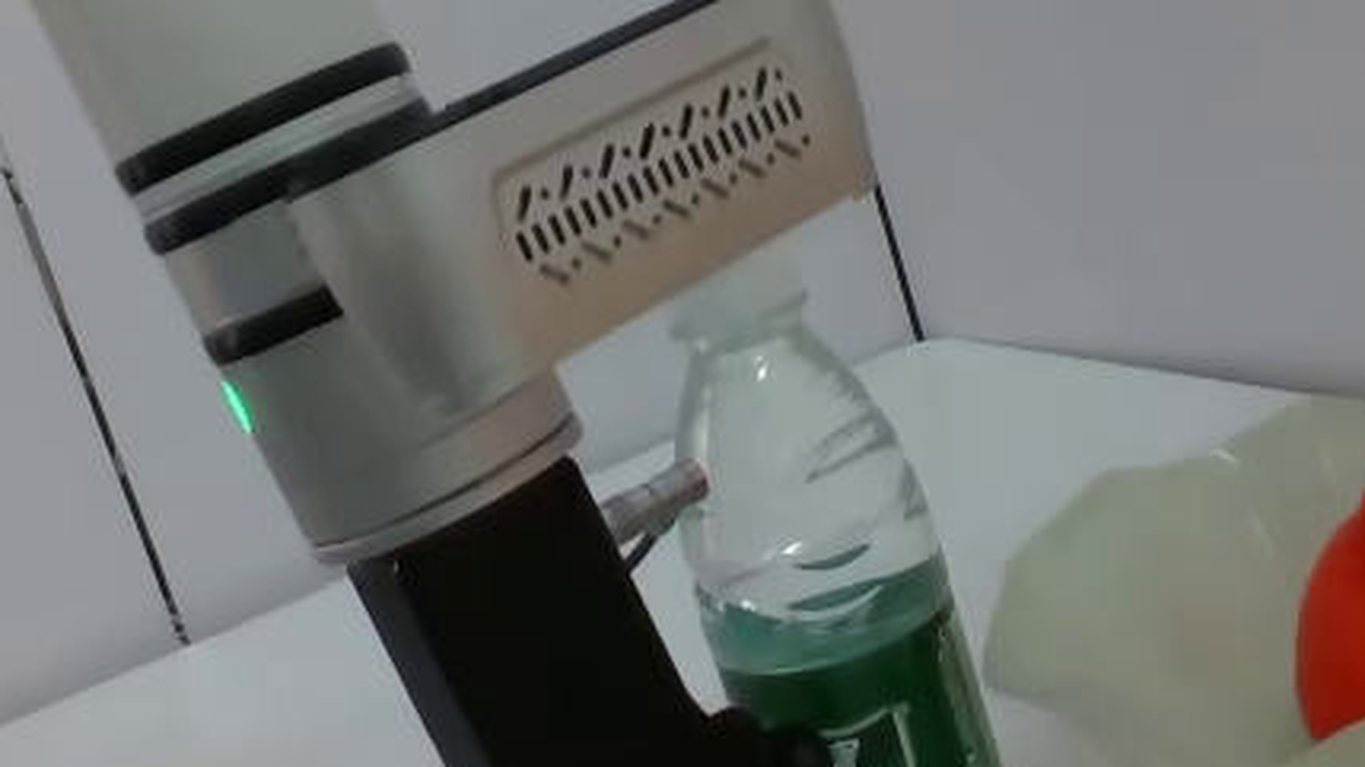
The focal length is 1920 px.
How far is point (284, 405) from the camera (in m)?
0.337
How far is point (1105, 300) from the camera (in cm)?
86.8
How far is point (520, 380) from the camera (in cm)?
33.5
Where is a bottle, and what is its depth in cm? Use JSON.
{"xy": [816, 558], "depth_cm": 43.4}
